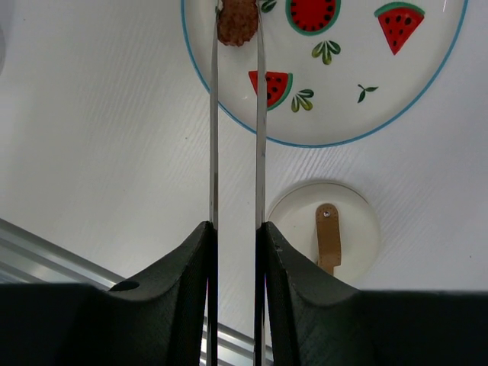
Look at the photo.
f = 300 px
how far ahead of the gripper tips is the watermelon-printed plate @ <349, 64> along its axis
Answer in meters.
~0.147 meters
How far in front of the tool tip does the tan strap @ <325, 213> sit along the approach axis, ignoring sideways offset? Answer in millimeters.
~69 millimeters
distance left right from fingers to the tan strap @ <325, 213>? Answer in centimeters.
7.6 centimeters to the right
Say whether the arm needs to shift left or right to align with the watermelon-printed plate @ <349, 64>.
right
